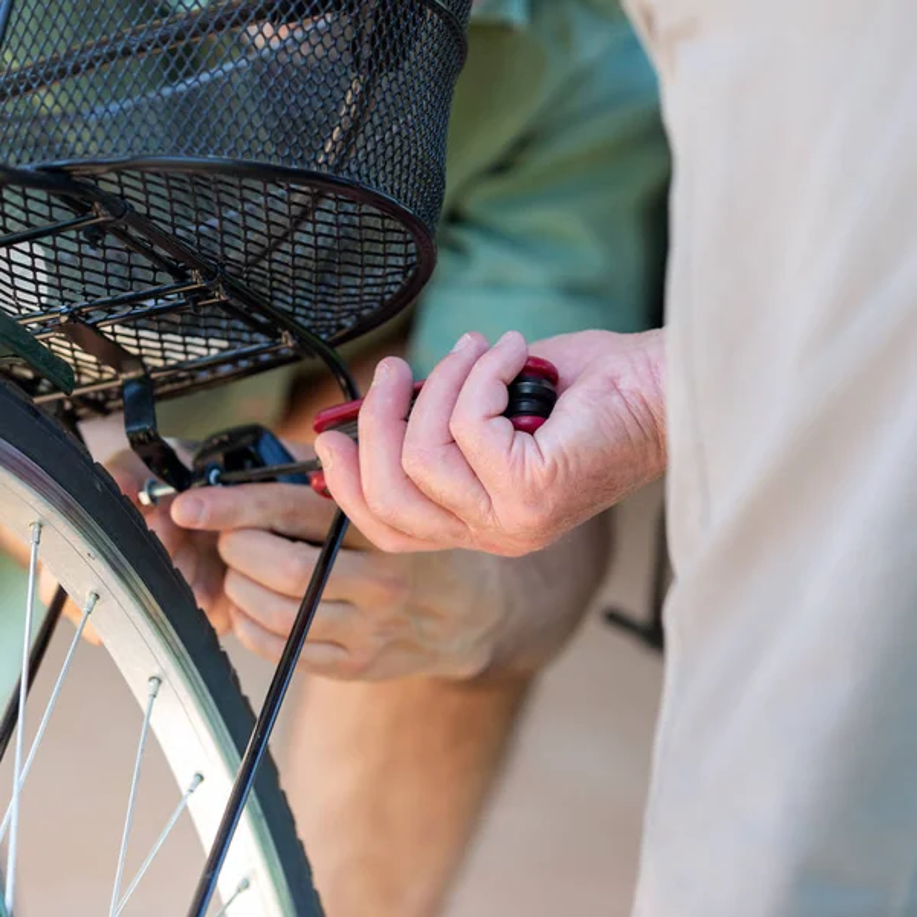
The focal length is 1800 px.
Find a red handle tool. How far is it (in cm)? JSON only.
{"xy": [520, 408], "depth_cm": 76.3}
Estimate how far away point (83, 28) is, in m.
0.710
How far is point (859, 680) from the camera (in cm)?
60.2
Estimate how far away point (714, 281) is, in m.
0.643
